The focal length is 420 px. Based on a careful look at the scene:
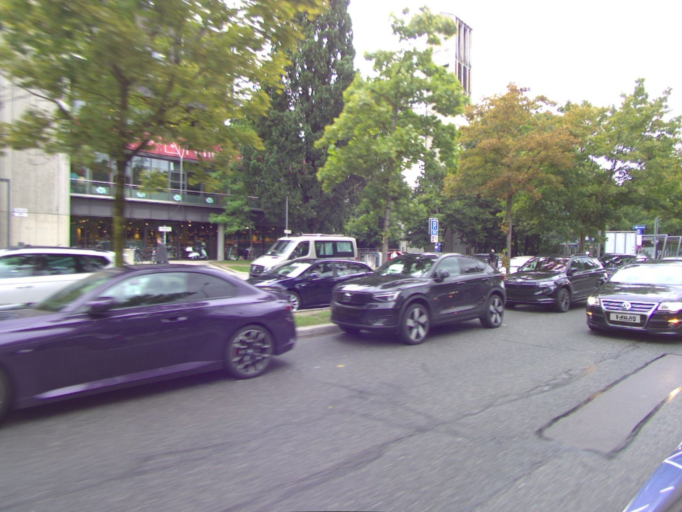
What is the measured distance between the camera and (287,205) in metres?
26.7

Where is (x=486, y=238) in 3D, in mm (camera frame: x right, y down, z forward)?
(19014, -2247, 55164)

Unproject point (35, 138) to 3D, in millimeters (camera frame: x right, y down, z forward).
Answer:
(-4355, -1619, 5990)

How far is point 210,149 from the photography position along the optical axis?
765cm

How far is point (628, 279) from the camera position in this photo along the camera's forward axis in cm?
869

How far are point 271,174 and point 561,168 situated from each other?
17.4 m

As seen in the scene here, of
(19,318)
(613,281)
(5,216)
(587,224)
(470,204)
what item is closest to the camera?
(19,318)

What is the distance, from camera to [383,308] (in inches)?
282

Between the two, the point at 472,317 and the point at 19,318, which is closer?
the point at 19,318

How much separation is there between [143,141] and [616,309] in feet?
29.0

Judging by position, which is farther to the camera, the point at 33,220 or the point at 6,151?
the point at 33,220

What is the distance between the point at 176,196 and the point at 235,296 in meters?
29.5

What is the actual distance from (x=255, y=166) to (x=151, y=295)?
2364 centimetres

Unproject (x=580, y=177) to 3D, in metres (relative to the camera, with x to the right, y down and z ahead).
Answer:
(9.76, -3.07, 17.27)

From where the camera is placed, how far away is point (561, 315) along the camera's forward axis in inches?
422

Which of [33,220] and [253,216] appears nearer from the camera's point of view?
[33,220]

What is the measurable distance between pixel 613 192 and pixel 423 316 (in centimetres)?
1407

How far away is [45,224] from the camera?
84.2 ft

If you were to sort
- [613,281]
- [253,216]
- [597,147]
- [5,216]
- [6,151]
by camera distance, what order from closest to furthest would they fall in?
1. [6,151]
2. [613,281]
3. [597,147]
4. [5,216]
5. [253,216]

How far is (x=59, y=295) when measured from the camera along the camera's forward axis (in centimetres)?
523

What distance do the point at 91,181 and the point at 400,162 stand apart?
954 inches

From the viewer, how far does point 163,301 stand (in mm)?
5541

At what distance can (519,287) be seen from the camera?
39.6 ft
